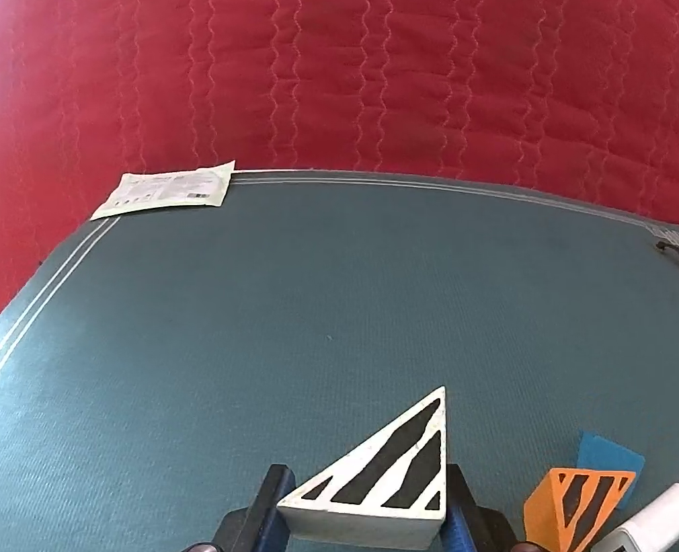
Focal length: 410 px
The teal table near (165,399) has a depth from the camera of 189 mm.
Comparing how far the white striped wedge near (380,487) and the spot at (200,474) are from the camera, the nearer is the white striped wedge near (380,487).
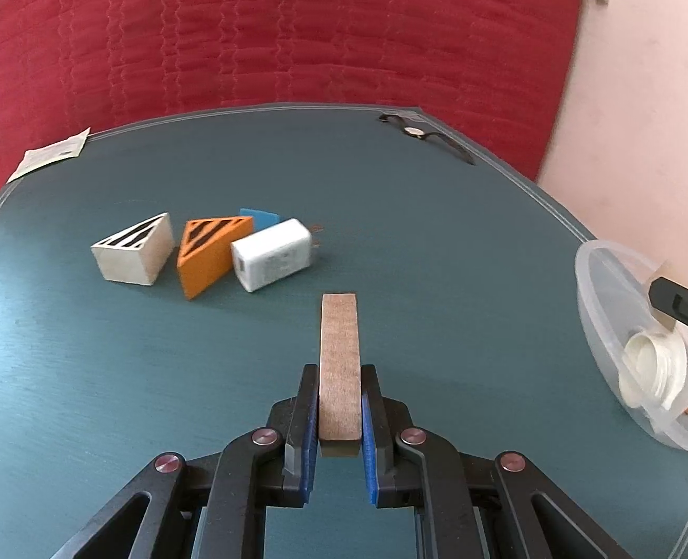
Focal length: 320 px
The plank near (340,366) has a depth from the camera of 109 mm.
Comparing how far the spot at (374,452) and the spot at (308,210) are from the camera, the nearer is the spot at (374,452).
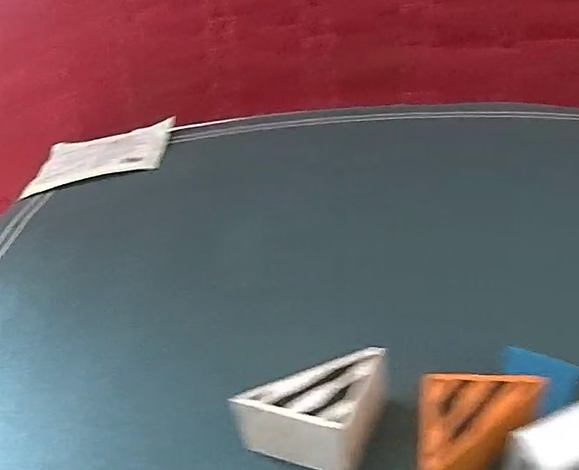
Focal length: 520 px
The spot at (87,206) has a depth from the camera of 422 mm.
Comparing how far the spot at (193,257) and the white triangular block near (312,420) are from the camera, the nearer is the white triangular block near (312,420).
